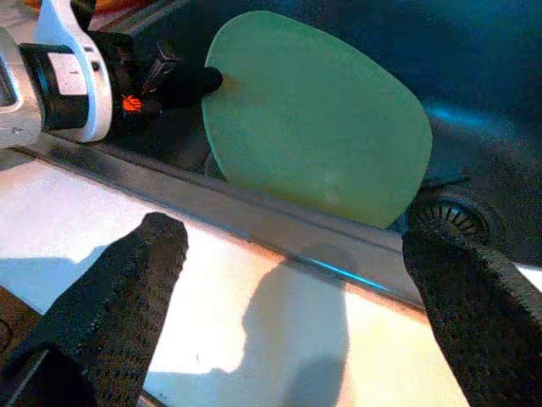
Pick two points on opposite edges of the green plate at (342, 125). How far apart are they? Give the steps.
Actual span ≈ 19.8 cm
Opposite edges: (220, 88), (429, 152)
Span in pixels = √((429 - 220)² + (152 - 88)²) = 219 px
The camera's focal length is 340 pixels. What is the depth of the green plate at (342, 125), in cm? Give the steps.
Distance = focal length · actual span / span in pixels = 340 · 19.8 / 219 = 30.7 cm
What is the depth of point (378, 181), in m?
0.286
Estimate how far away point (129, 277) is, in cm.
7.0
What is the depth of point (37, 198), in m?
0.197
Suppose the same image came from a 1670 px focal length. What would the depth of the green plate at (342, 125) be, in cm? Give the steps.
Distance = focal length · actual span / span in pixels = 1670 · 19.8 / 219 = 151.0 cm
